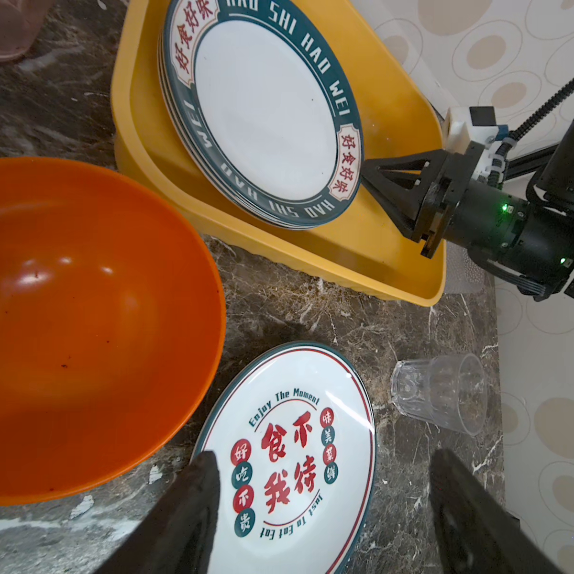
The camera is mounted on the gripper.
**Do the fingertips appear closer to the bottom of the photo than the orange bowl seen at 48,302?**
yes

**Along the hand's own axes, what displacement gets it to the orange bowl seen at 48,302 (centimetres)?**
left by 12.7 cm; up by 1.5 cm; forward by 7.2 cm

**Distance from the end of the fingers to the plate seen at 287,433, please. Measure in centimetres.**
about 20.4 cm

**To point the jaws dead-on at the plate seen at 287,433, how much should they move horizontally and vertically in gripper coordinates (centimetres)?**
left by 2.9 cm; down by 14.7 cm

